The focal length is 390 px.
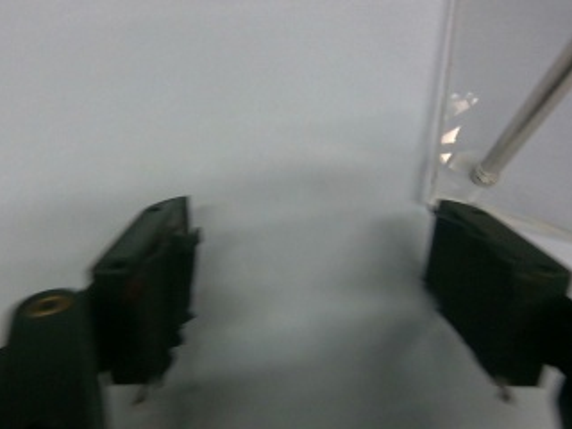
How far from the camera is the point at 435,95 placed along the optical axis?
17.4 cm

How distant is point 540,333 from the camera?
79mm

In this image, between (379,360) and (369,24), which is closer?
(379,360)

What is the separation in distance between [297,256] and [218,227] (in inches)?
1.26

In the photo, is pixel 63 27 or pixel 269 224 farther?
pixel 63 27

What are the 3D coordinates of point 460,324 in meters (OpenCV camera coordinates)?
(0.043, 0.027, 0.097)

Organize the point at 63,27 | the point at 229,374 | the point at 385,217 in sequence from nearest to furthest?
1. the point at 229,374
2. the point at 385,217
3. the point at 63,27

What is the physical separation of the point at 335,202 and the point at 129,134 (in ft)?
0.294

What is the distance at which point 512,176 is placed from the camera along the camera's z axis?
0.162m

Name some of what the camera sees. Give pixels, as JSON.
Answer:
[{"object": "pin", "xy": [549, 92]}]

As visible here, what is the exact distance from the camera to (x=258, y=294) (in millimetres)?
140

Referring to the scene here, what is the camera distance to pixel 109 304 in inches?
2.63

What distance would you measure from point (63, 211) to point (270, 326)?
3.55 inches

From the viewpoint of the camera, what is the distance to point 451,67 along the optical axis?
0.593ft

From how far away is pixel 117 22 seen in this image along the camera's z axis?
18.5cm

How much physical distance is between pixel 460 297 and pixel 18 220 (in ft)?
0.502

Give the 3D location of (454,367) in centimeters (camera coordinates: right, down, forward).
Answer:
(5.7, 5.1, 13.1)

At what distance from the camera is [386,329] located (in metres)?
0.138
